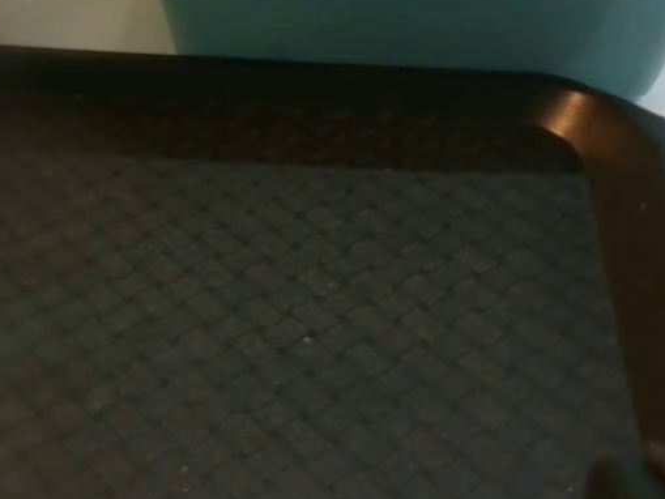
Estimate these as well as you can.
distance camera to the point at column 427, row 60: 40.9 cm
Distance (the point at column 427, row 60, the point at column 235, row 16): 6.8 cm
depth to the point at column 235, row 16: 39.7 cm
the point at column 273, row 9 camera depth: 39.3 cm
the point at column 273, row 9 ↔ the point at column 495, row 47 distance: 7.6 cm
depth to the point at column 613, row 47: 39.7 cm
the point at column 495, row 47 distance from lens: 40.0 cm
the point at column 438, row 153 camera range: 37.9 cm
